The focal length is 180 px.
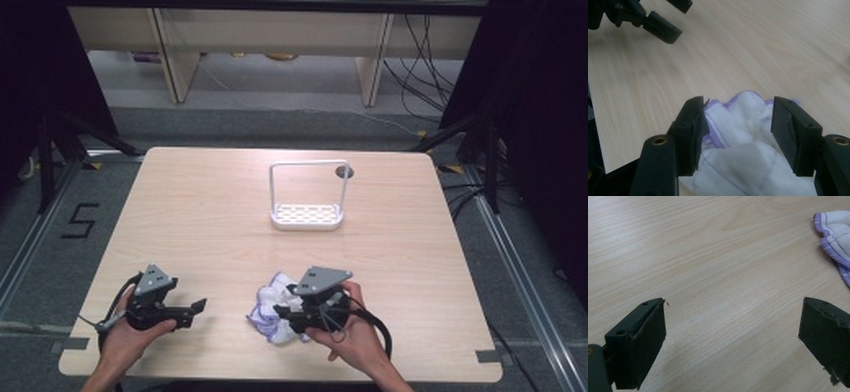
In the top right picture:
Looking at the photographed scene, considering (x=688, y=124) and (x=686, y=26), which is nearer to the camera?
(x=688, y=124)

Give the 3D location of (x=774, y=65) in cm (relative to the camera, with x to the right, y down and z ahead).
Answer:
(7.7, -4.5, 24.2)

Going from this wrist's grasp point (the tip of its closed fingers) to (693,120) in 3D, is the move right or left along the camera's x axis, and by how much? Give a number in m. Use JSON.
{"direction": "left", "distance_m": 0.022}

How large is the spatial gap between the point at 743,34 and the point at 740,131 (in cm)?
17.0

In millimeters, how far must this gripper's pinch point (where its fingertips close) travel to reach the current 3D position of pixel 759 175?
74

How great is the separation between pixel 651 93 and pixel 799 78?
0.617 feet

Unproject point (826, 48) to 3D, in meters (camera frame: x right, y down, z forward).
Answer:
(0.160, -0.074, 0.261)

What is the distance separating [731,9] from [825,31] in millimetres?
162

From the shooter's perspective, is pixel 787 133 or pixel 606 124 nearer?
pixel 787 133

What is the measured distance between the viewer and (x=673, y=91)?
21.9 centimetres

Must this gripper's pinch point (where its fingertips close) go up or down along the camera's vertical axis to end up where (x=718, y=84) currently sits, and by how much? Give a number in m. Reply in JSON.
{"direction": "up", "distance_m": 0.023}

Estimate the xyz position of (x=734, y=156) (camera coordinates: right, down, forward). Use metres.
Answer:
(0.014, 0.052, 0.158)

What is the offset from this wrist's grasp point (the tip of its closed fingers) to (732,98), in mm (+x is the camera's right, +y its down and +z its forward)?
(5, -6, 95)

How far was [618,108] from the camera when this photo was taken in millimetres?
205

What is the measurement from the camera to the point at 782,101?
9.3 cm

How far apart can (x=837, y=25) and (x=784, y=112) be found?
293 millimetres

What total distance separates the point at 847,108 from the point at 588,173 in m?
0.240

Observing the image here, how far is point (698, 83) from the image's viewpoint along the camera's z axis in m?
0.226

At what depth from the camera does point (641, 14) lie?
186mm

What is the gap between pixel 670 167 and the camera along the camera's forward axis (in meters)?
0.055

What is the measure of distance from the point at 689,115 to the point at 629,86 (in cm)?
17.3

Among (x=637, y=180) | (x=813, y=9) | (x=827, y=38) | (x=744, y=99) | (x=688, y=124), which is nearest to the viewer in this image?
(x=637, y=180)

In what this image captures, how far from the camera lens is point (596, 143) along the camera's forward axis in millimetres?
316

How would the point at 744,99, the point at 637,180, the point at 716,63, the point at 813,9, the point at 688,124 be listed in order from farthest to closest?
1. the point at 813,9
2. the point at 716,63
3. the point at 744,99
4. the point at 688,124
5. the point at 637,180

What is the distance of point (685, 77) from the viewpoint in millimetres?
231

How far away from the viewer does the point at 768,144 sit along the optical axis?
165mm
